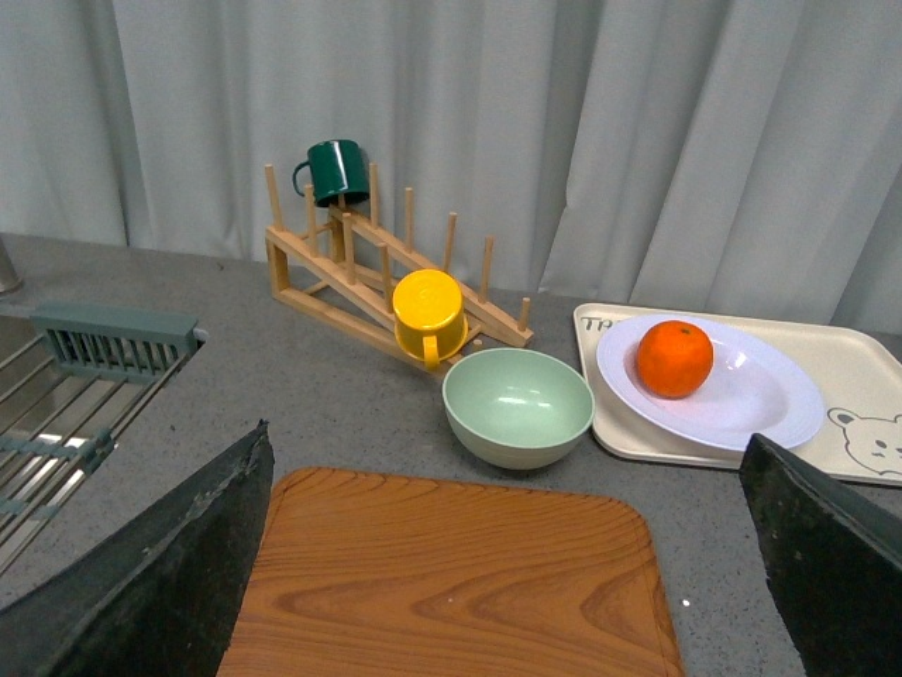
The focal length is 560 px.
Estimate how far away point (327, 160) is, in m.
0.675
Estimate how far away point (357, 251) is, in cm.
77.8
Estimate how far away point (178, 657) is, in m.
0.072
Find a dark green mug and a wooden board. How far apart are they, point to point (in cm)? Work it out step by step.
Dark green mug: at (336, 162), depth ~ 67.4 cm
Wooden board: at (386, 574), depth ~ 39.3 cm
Gap in the image plane ~ 39.2 cm
Depth gap = 67.4 - 39.3 = 28.1 cm
Distance = sqrt(gap in the image plane**2 + depth gap**2) = sqrt(39.2**2 + 28.1**2) = 48.2 cm
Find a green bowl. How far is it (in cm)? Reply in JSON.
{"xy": [517, 405], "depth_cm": 55.5}
